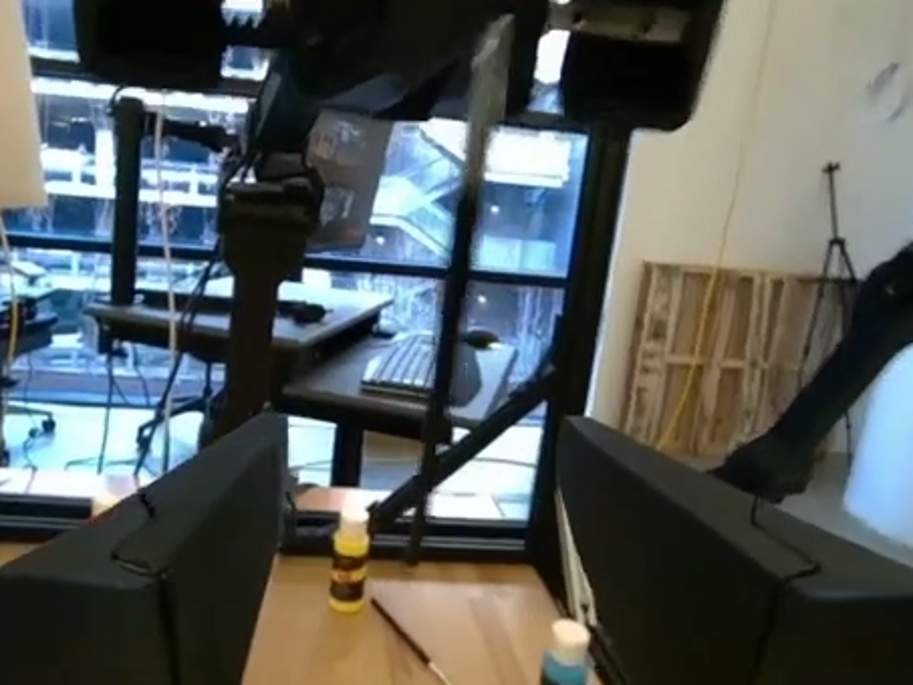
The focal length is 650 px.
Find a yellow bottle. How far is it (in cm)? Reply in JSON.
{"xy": [351, 542], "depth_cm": 62.6}
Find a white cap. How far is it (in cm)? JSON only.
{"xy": [571, 635], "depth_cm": 48.1}
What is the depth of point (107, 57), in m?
0.182
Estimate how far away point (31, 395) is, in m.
3.368
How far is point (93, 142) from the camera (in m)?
3.214
